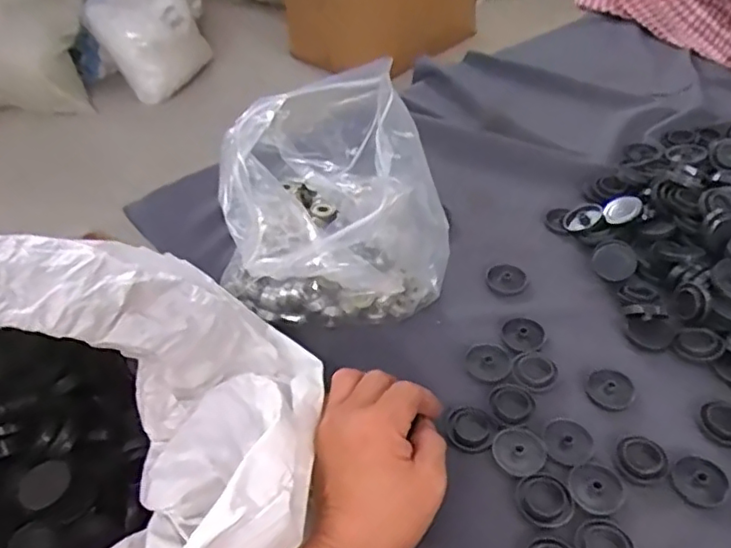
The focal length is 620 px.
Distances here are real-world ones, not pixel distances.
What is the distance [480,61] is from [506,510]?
62.4 cm

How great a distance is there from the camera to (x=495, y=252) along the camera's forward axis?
551 millimetres

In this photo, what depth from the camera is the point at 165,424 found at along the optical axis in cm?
39.6

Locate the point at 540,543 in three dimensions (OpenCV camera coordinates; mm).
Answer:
(103, 158, 364)

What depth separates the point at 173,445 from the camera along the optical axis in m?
0.38

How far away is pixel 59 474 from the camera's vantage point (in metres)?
0.40

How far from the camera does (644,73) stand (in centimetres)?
79.4

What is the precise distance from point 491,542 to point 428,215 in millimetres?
234

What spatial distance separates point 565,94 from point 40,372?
648 mm

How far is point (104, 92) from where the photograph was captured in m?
2.23

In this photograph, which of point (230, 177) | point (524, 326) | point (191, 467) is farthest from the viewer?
point (524, 326)

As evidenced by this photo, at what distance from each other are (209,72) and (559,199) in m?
1.80

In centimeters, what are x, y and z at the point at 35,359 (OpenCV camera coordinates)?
(-24.7, 6.4, 46.4)

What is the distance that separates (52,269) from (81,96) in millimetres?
2145

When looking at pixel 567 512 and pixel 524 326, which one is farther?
pixel 524 326

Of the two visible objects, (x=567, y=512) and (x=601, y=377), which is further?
(x=601, y=377)

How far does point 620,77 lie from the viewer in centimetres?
79.4

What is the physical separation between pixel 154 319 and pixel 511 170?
1.267 ft

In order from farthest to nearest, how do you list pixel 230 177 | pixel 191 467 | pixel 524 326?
pixel 524 326
pixel 230 177
pixel 191 467

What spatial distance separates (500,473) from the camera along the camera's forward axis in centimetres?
39.7

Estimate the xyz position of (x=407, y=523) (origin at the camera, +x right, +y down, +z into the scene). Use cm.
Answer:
(2.4, 14.1, 35.1)

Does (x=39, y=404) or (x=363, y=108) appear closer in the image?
(x=39, y=404)

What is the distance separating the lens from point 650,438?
1.351 feet
